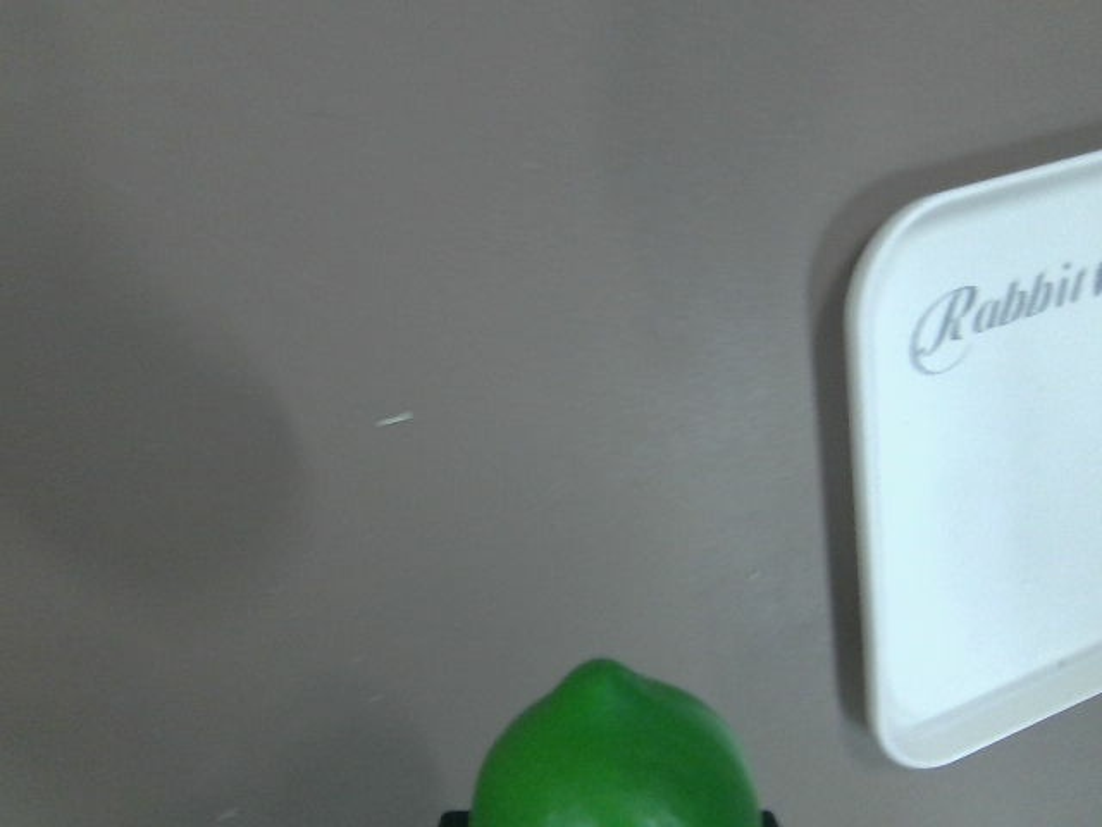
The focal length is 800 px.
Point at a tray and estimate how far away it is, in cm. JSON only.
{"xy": [973, 310], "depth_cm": 27.4}
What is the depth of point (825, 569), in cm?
28.7
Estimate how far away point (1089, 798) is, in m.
0.377
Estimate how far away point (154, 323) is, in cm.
19.9
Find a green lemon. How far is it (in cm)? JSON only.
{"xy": [617, 750], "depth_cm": 12.0}
